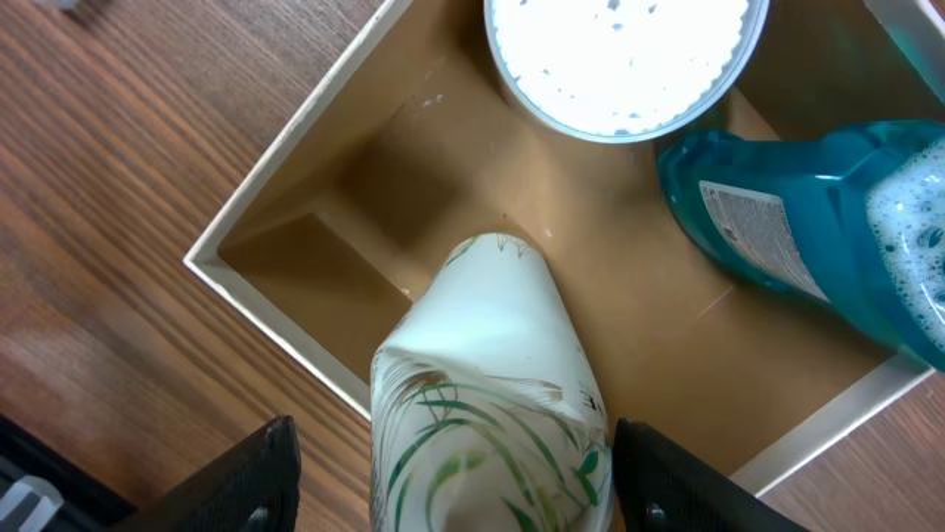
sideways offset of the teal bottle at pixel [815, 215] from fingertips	right by 9 cm
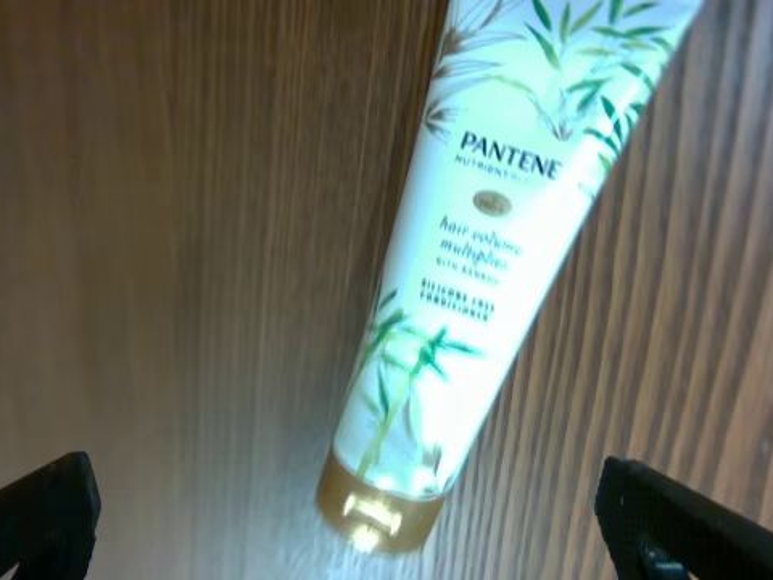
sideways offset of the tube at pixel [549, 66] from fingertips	right by 6 cm
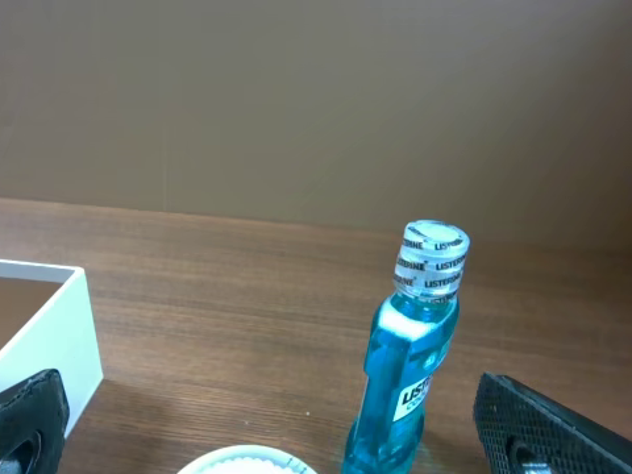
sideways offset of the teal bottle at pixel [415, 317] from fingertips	right by 7 cm
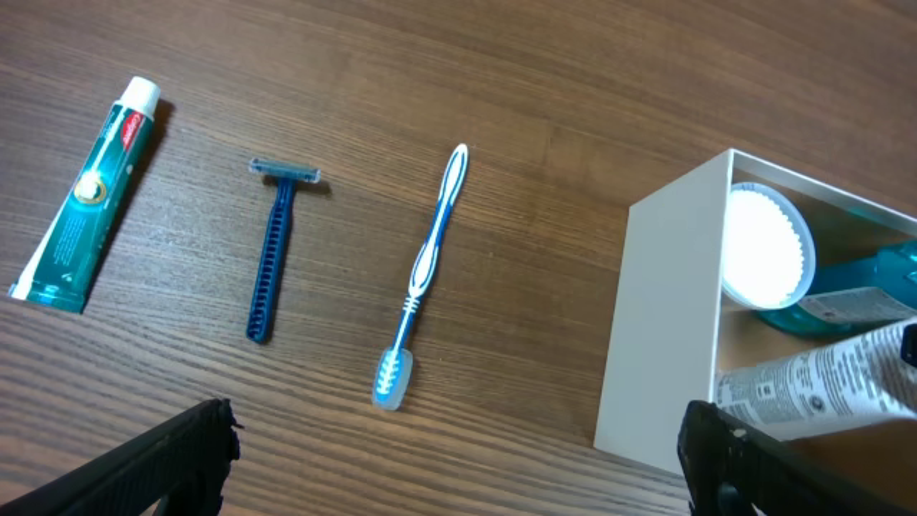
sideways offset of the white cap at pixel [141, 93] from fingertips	left by 19 cm
